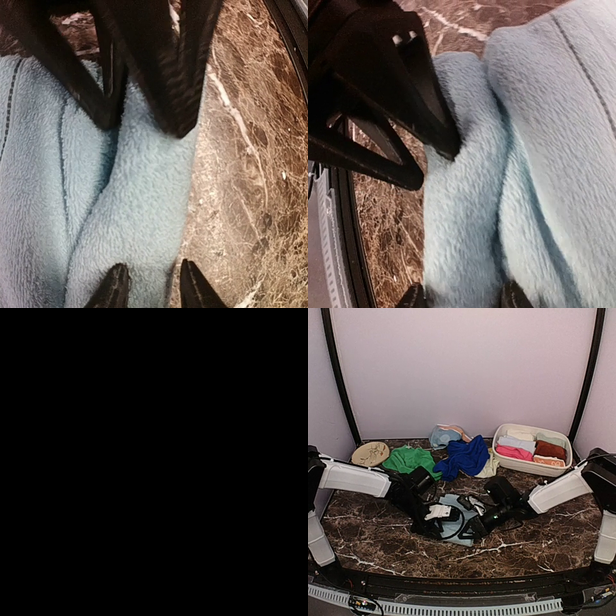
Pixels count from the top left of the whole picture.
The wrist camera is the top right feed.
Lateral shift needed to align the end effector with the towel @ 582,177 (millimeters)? 47 mm right
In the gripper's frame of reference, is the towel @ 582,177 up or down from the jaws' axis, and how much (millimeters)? 47 mm up
